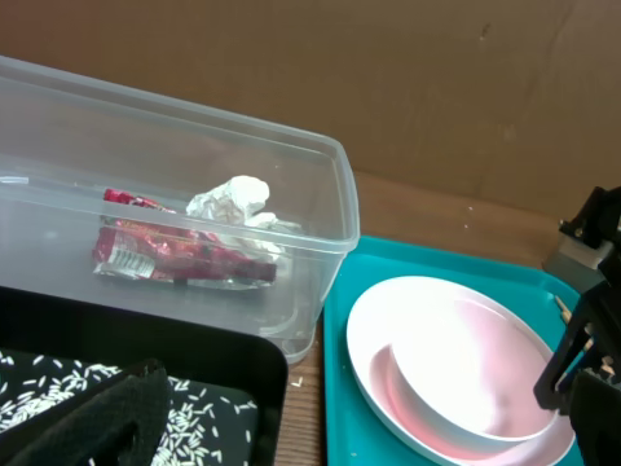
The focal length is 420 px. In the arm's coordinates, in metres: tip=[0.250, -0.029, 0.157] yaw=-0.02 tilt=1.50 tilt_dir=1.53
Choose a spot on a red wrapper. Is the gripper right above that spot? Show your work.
Red wrapper: pixel (148, 251)
Going straight down, the gripper lands: below the image
Gap right in the image ≈ -0.104 m
Gap up in the image ≈ 0.131 m
Image right, in the arm's axes = (cos(yaw), sin(yaw)) = (cos(-0.02), sin(-0.02)) = (1.000, -0.020)
Image up, in the arm's axes = (-sin(yaw), cos(yaw)) = (0.020, 1.000)
Move = gap right × image right + gap up × image up = -0.104 × (1.000, -0.020) + 0.131 × (0.020, 1.000) = (-0.101, 0.133) m
Goal = tip + move = (0.250, -0.029) + (-0.101, 0.133) = (0.149, 0.104) m
Length of the move = √((-0.101)² + 0.133²) = 0.167 m
Lined up (within 0.02 m)? 0.167 ≥ 0.02, so no
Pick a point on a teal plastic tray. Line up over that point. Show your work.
Teal plastic tray: pixel (384, 259)
Going straight down, the gripper lands: below the image
Gap right in the image ≈ 0.065 m
Gap up in the image ≈ 0.306 m
Image right, in the arm's axes = (cos(yaw), sin(yaw)) = (cos(-0.02), sin(-0.02)) = (1.000, -0.020)
Image up, in the arm's axes = (-sin(yaw), cos(yaw)) = (0.020, 1.000)
Move = gap right × image right + gap up × image up = 0.065 × (1.000, -0.020) + 0.306 × (0.020, 1.000) = (0.071, 0.305) m
Goal = tip + move = (0.250, -0.029) + (0.071, 0.305) = (0.321, 0.276) m
Length of the move = √(0.071² + 0.305²) = 0.313 m
Already lined up (within 0.02 m)? 0.313 ≥ 0.02, so no
